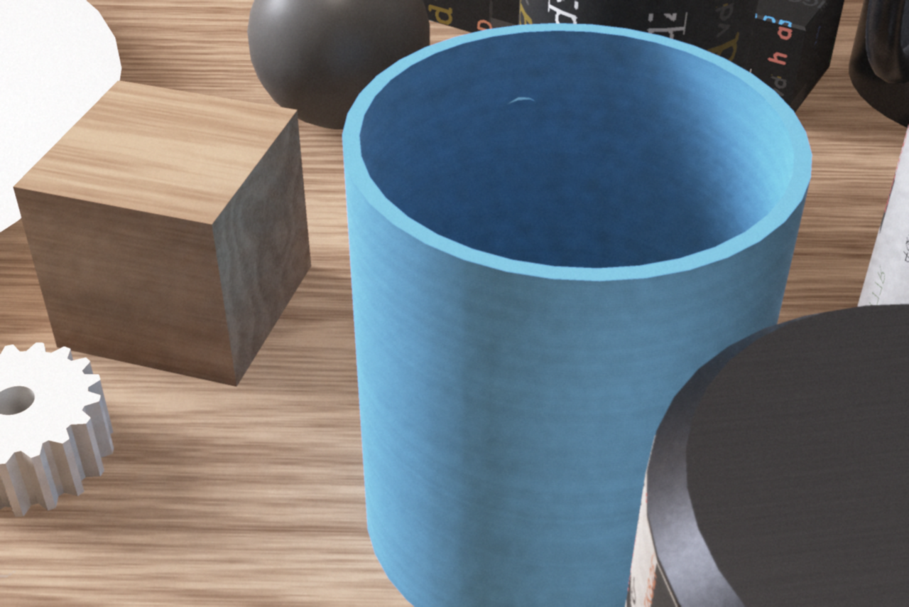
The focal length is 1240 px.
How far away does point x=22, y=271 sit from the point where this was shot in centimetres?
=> 34
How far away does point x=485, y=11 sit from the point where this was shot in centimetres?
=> 44
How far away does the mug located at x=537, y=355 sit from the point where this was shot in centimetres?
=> 20
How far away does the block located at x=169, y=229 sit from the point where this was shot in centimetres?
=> 28
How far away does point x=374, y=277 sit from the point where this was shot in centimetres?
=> 21
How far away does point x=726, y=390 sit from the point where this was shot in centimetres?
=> 15
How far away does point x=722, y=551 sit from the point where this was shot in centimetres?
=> 13
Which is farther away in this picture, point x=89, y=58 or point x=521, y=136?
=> point x=89, y=58
